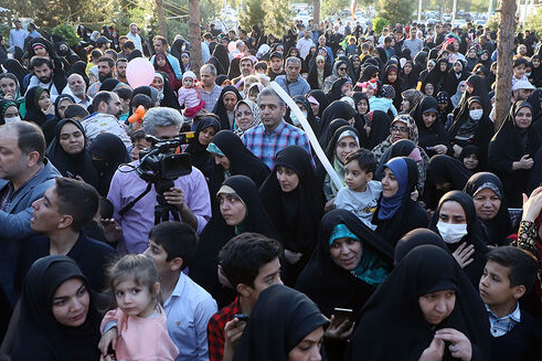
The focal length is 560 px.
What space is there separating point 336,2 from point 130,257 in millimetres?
49891

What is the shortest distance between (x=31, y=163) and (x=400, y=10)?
85.6 feet

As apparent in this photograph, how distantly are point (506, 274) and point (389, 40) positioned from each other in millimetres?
12773

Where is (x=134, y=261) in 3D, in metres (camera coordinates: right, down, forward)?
(-0.59, 0.35, 2.44)

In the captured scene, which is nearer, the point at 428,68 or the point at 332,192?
the point at 332,192

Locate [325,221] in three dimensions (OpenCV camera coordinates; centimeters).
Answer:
(32, 24, 327)

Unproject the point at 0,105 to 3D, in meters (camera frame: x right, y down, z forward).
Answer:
(-2.93, -0.82, 6.24)

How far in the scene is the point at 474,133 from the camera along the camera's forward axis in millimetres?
6577

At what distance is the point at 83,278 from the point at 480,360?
5.65 ft

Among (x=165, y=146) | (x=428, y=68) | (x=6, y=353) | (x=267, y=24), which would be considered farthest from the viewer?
(x=267, y=24)

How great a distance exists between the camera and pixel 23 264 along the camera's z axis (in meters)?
3.00

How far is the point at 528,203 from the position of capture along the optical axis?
3.48 m

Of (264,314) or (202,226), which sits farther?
(202,226)

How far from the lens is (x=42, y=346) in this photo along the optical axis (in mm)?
2337

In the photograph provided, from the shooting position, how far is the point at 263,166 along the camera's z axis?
4627mm

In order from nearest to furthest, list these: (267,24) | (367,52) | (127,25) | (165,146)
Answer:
(165,146)
(367,52)
(267,24)
(127,25)

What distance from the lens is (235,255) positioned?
2493 millimetres

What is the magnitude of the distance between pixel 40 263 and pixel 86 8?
2491cm

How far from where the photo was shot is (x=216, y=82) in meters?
9.01

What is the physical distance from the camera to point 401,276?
2428 millimetres

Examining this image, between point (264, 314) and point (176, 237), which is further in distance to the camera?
point (176, 237)

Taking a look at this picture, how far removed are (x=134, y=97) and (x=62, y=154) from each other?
2079 mm

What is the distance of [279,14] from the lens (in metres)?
16.9
